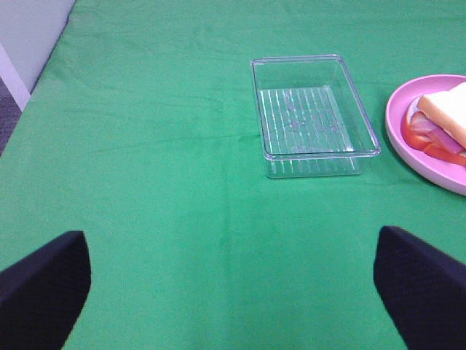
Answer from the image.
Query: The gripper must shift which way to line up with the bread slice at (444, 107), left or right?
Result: right
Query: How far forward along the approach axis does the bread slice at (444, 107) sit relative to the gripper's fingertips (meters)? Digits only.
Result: 0.321
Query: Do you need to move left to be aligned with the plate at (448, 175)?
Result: no
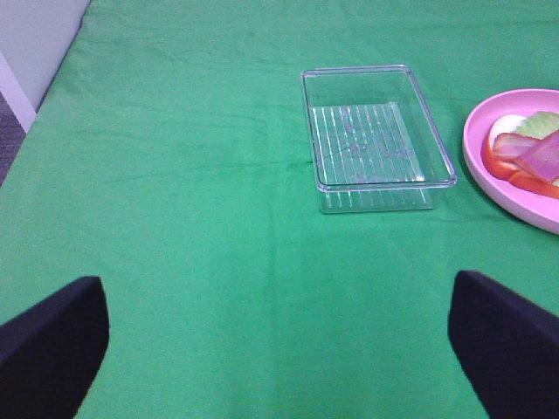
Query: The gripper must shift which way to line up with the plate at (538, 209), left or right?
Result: right
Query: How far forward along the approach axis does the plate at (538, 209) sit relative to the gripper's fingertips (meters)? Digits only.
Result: 0.297
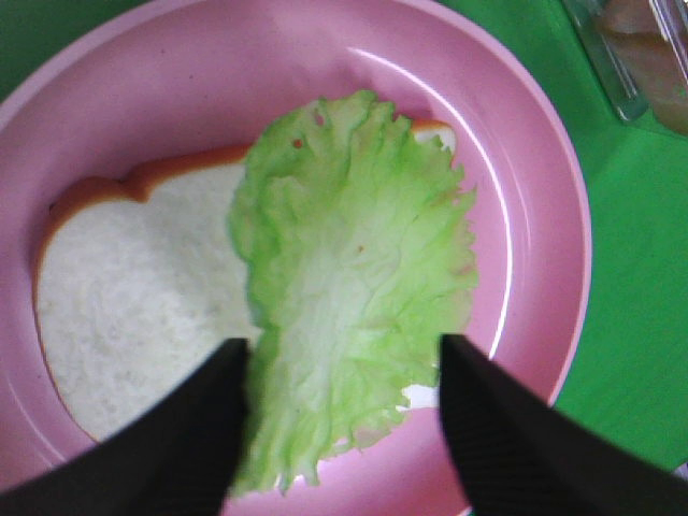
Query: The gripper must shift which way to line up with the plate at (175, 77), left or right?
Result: left
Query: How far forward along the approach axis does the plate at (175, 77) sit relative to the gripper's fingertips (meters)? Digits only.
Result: 0.052
